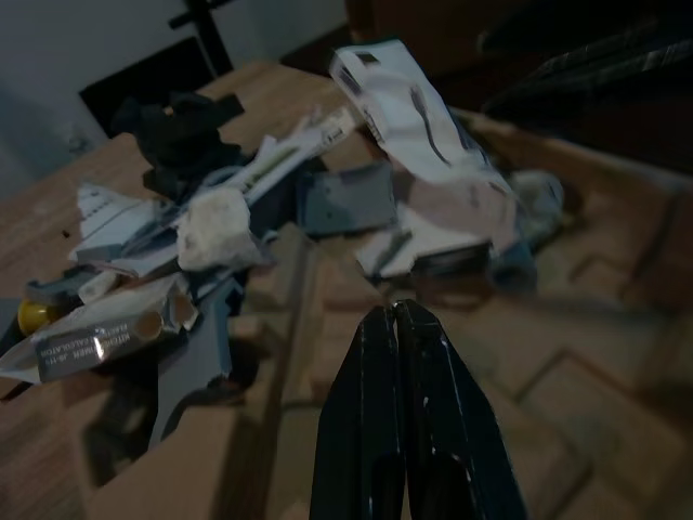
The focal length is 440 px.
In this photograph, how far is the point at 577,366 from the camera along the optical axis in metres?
0.22

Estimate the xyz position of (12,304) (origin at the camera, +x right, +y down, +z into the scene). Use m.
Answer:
(-0.256, 0.037, 0.328)

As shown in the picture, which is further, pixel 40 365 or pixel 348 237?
pixel 348 237

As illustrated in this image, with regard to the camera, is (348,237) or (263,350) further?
(348,237)

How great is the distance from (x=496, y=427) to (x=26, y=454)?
1.018 ft

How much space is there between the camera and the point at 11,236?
1.502ft

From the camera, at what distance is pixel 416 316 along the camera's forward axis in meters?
0.09

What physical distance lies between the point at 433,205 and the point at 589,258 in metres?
0.10

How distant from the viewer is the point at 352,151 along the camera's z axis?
0.36m

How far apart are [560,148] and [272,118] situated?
1.108ft

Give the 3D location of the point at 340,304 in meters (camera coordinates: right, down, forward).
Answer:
(-0.006, 0.028, 0.252)

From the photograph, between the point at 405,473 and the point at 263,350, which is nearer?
the point at 405,473

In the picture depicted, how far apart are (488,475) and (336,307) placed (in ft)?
0.64

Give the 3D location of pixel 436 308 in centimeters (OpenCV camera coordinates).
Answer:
(5.0, 3.1, 25.8)

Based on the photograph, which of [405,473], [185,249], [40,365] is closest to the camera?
[405,473]

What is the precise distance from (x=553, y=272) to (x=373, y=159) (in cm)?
16.8

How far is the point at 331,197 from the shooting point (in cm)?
32.5

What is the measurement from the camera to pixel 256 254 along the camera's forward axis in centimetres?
27.9

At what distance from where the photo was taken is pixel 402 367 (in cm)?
8.1

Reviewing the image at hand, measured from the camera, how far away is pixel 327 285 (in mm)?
264

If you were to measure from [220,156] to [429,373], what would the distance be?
375 millimetres

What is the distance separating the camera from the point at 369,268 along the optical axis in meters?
0.29

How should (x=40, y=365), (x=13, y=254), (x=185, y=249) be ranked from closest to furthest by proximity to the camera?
(x=40, y=365)
(x=185, y=249)
(x=13, y=254)
